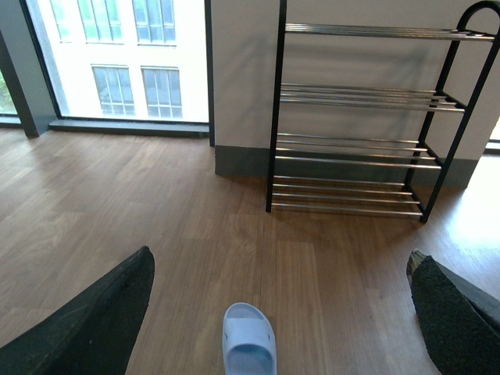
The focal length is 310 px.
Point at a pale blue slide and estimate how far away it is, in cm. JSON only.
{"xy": [248, 341], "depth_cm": 54.3}
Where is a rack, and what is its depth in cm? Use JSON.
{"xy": [407, 155], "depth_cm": 110.8}
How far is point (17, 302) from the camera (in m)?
0.691
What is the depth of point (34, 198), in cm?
105.5
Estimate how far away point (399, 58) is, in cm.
90.1
